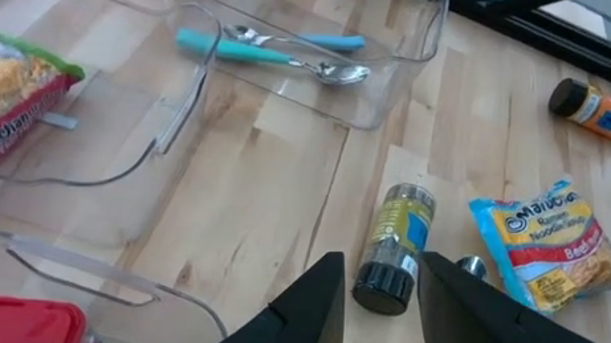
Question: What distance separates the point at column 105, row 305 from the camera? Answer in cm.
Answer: Looks like 29.9 centimetres.

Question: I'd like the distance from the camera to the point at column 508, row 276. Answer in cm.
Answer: The point at column 508, row 276 sits about 35.6 centimetres away.

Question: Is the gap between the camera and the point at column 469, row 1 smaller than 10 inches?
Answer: no

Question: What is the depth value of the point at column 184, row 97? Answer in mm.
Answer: It's roughly 412 millimetres from the lens.

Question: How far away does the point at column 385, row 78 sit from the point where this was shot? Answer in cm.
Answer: Close to 41.1 centimetres.

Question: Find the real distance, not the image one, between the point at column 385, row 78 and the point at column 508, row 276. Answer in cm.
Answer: 21.3 centimetres

